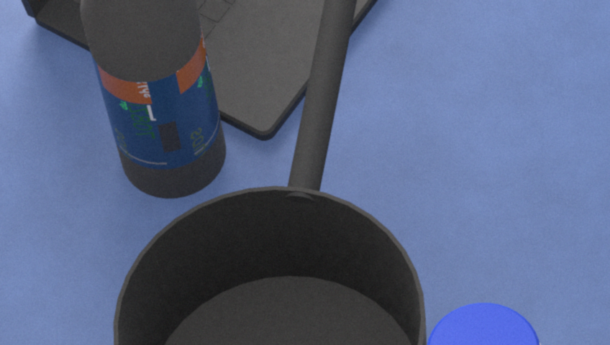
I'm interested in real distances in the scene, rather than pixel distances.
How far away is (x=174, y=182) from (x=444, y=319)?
0.931ft

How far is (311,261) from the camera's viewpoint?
5.825 feet

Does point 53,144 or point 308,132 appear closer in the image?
point 308,132

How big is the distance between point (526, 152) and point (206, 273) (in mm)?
249

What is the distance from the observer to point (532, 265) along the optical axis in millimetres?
1789

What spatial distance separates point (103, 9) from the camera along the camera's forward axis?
1.67 m

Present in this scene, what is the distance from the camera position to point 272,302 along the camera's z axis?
178.6 cm

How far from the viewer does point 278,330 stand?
1774 mm

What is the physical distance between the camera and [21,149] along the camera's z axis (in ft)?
6.15

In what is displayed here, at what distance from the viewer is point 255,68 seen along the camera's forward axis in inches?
73.99

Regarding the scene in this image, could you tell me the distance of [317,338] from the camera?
5.803 ft

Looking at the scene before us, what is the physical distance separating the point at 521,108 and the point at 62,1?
0.35 meters

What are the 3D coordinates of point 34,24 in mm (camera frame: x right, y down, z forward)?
(-201, -110, 1931)

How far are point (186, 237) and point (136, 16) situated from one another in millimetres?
155

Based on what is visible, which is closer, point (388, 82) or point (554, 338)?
point (554, 338)

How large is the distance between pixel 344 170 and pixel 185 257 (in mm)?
163

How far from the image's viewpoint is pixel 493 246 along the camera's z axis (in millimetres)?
1799

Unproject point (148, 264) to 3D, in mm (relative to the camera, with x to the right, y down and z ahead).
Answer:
(-102, 60, 1699)

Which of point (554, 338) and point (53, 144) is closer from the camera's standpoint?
point (554, 338)

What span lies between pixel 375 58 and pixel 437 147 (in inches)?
3.55

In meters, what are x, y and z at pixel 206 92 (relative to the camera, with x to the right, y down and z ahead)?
(-0.067, -0.055, 1.768)
